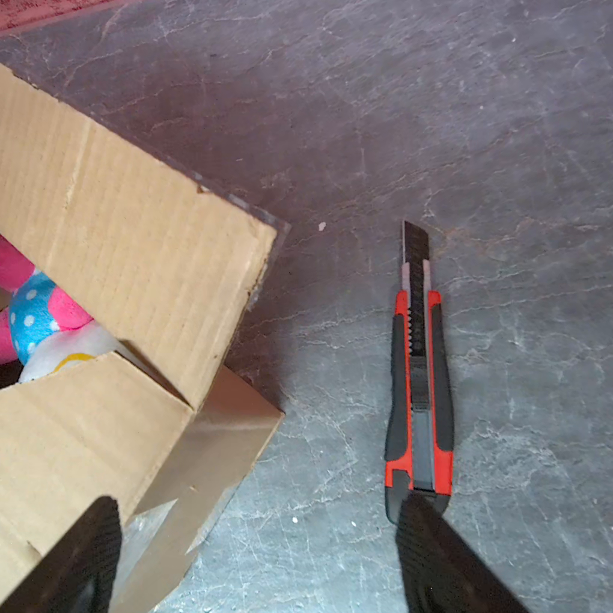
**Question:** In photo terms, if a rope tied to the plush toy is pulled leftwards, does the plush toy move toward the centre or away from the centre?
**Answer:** away from the centre

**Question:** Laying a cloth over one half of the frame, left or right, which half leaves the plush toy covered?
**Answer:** left

